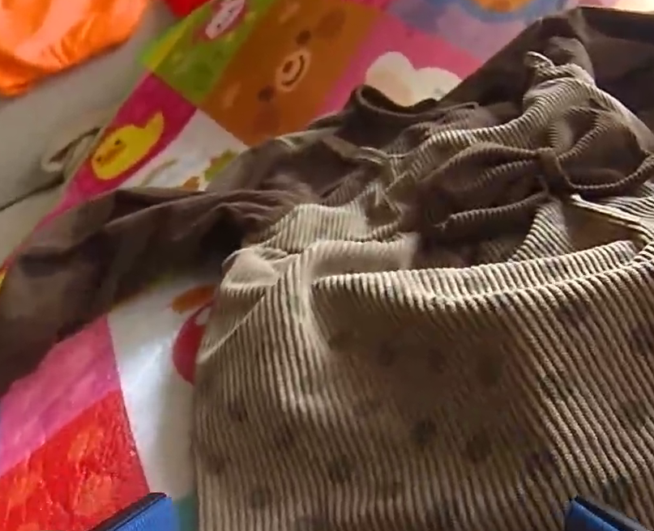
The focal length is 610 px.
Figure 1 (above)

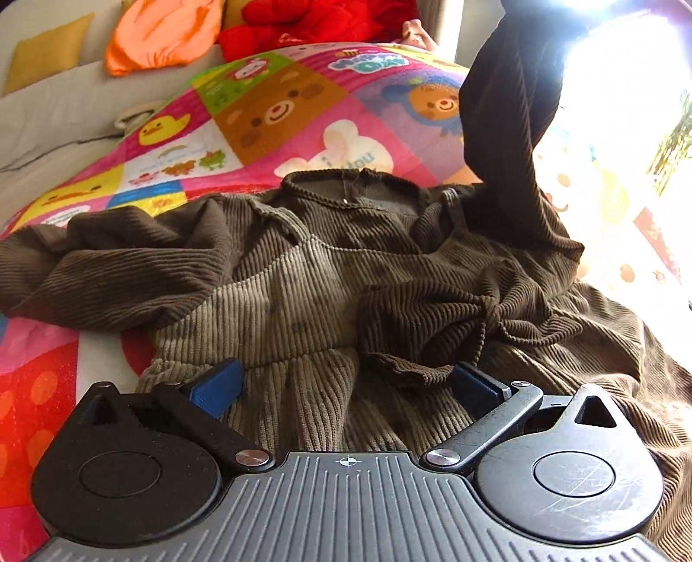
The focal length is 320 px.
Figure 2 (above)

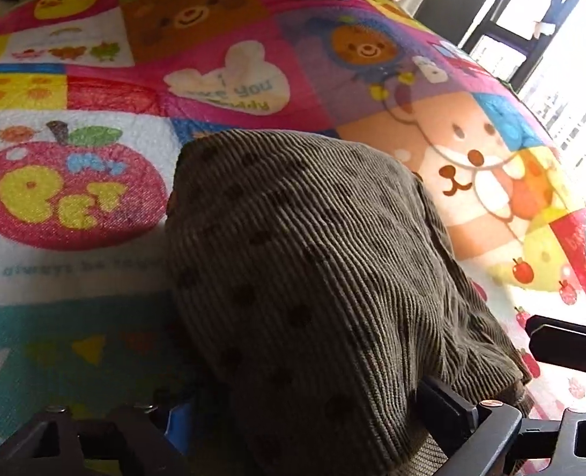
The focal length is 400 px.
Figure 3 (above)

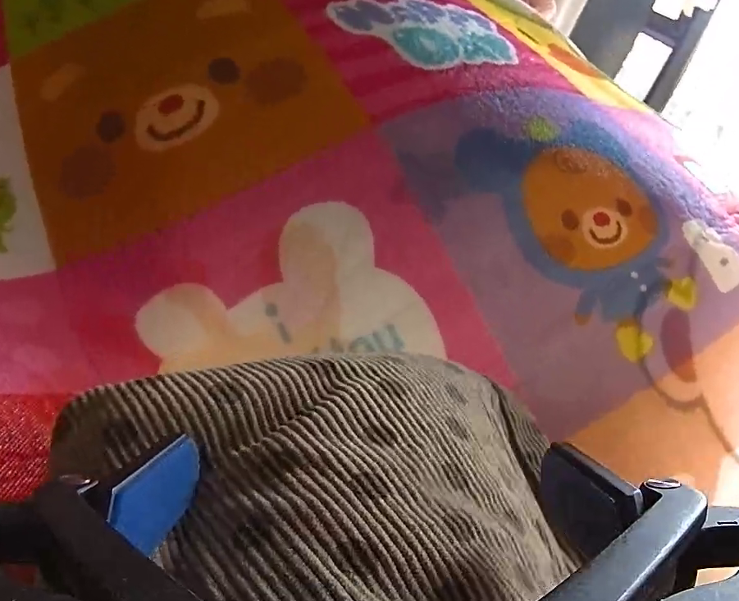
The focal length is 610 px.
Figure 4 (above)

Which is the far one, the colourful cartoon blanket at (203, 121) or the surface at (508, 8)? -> surface at (508, 8)
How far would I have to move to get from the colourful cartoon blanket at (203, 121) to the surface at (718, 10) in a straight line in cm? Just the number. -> 268.7
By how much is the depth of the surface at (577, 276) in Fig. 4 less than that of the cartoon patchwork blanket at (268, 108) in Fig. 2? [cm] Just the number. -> 13.6
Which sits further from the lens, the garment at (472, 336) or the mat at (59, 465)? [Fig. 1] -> mat
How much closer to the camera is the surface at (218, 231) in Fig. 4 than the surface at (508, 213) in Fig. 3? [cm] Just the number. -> 9.5
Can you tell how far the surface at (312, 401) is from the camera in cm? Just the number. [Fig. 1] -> 20.3
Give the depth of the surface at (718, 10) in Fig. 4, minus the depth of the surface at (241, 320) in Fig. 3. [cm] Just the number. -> 201.1
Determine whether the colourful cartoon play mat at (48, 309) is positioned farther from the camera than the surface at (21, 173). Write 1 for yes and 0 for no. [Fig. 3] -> 0
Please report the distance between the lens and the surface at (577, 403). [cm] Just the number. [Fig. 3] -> 27.1
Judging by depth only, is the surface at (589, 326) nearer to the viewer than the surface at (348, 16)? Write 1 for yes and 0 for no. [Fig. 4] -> 1
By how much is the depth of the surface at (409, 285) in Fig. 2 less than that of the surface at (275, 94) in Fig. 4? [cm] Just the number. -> 16.1
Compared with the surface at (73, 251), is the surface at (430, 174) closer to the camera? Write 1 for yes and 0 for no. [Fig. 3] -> 0
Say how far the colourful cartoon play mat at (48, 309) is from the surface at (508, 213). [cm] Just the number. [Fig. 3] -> 43.8
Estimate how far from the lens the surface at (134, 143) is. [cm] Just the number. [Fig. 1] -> 79.2
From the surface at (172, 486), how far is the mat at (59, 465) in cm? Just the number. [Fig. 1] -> 7.9
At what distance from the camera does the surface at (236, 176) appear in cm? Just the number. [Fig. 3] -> 16.2
